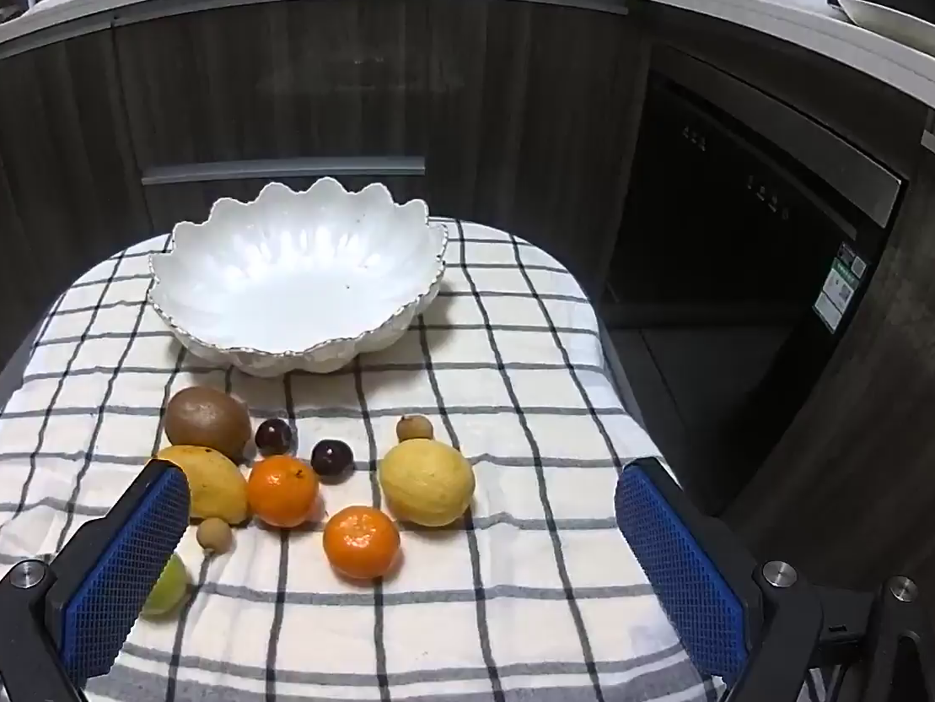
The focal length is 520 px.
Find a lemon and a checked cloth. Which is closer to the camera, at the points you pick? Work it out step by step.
Lemon: at (424, 474), depth ~ 30.1 cm
Checked cloth: at (518, 676), depth ~ 23.6 cm
Comparison: 23.6 < 30.1
Closer: checked cloth
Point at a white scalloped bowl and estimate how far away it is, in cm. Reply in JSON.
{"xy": [288, 280], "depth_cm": 53.5}
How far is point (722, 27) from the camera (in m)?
0.534
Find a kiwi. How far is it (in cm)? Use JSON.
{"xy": [199, 417], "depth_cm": 33.9}
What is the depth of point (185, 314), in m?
0.459
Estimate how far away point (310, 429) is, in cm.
38.9
